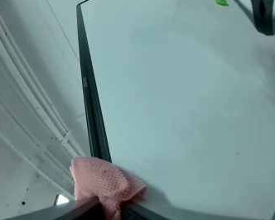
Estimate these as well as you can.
In camera coordinates, the point at <35, 132> has a depth of 6 ft.
Of the point at <56, 92> and the cloth seen at <103, 184>, the camera is farther from the point at <56, 92>.
Relative to the camera, the point at <69, 20> sits at a depth of 5 ft.
Between the point at <109, 187> and the point at <33, 41>, the more distant from the lens is the point at <33, 41>.
The point at <6, 81> is at a depth of 4 ft.
The real-world distance between the cloth seen at <103, 184> and the point at <33, 41> is approximately 7 ft.
